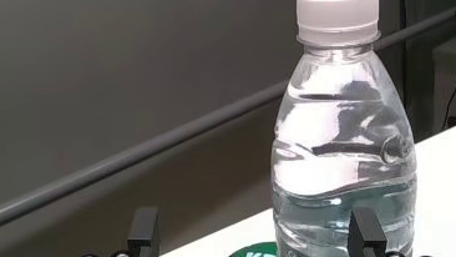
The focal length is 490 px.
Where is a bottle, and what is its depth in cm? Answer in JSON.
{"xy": [342, 151], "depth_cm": 19.1}
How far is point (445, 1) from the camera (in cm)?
143.2
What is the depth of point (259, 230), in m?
0.42
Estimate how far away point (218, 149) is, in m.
0.99
